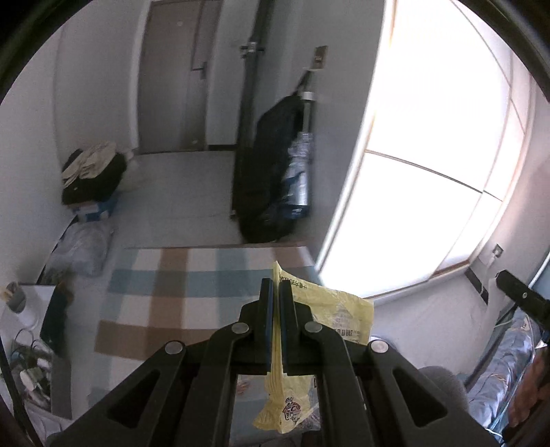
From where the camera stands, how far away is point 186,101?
185.7cm

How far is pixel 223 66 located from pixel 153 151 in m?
1.28

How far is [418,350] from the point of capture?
2.263 ft

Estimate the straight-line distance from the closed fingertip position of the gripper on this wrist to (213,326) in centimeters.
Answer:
24.1

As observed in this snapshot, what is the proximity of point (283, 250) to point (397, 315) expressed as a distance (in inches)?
30.41

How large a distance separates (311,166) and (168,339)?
49.5 centimetres

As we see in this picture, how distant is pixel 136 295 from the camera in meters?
0.32

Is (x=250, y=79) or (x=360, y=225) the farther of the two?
(x=250, y=79)

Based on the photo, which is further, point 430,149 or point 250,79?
point 250,79

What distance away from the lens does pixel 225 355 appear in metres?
0.06

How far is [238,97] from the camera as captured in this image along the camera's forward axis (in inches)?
77.27

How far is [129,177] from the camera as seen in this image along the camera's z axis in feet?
4.11

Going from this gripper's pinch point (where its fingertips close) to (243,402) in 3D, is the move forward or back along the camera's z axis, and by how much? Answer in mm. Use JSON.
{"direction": "forward", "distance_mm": 95}

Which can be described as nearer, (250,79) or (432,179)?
(432,179)

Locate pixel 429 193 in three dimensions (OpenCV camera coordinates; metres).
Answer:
(0.442, -0.118, 0.478)

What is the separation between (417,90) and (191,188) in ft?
5.11

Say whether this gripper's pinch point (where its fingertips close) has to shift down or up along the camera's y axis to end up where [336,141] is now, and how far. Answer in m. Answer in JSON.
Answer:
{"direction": "up", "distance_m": 0.233}

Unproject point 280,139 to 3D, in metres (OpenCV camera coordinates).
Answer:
(0.016, -0.238, 0.493)

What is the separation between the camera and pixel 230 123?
214.6 cm

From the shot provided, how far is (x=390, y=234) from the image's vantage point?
54.3 centimetres

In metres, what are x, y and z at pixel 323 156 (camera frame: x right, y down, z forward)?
(0.115, -0.184, 0.465)

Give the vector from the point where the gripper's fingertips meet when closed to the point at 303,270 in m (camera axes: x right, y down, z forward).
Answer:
(0.062, 0.041, 0.310)

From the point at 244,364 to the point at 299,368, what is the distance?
0.064 ft

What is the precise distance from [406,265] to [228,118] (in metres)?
2.26

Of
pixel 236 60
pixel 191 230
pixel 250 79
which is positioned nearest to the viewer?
pixel 250 79

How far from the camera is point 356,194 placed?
0.42 meters

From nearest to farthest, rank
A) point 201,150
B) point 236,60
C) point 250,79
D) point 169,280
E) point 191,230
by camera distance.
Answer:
point 169,280 < point 250,79 < point 191,230 < point 236,60 < point 201,150
